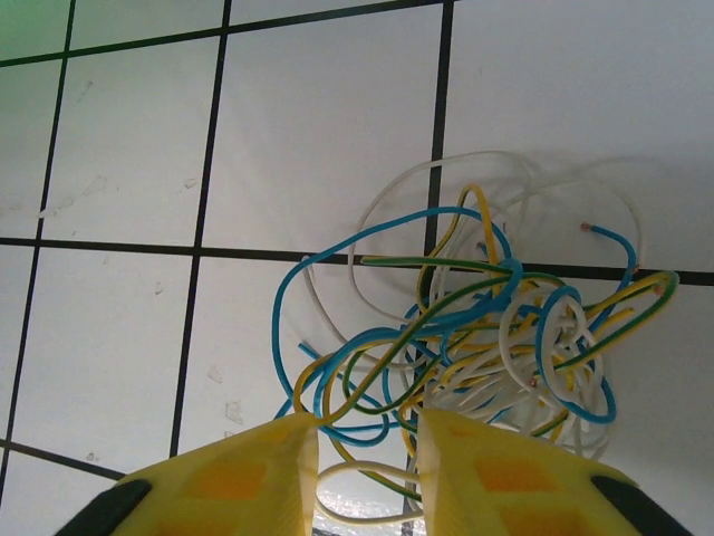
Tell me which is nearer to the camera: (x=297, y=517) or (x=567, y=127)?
(x=297, y=517)

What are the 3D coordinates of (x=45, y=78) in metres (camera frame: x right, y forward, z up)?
(-0.166, 0.233, 0.103)

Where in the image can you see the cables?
(469, 335)

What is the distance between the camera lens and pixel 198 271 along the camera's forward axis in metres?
0.19

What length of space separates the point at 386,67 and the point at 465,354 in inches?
4.35

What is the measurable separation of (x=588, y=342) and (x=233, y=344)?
127mm

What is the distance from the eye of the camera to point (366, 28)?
172 millimetres

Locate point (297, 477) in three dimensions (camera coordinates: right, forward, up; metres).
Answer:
(-0.009, 0.070, -0.033)

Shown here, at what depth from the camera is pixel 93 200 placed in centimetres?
21.2

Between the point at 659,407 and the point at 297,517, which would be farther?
the point at 659,407

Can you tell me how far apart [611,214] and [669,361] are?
0.05 m

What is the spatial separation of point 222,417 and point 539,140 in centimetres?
15.6

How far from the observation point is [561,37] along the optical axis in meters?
0.15

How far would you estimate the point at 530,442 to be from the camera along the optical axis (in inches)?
2.90

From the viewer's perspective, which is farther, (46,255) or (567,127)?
(46,255)

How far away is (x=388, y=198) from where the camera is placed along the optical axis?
0.532ft

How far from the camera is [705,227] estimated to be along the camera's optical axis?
0.422ft

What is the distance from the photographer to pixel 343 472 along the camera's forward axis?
0.504ft
